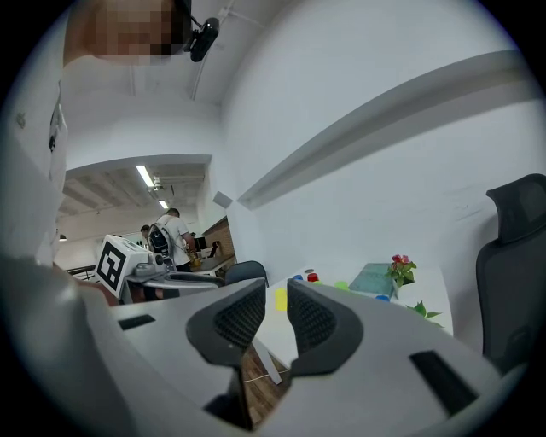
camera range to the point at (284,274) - 119.2 cm.
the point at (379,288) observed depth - 36.6 cm.
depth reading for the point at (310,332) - 7.4 cm.
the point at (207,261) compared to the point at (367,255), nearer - The point at (367,255).
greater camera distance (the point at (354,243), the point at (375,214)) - The point at (354,243).
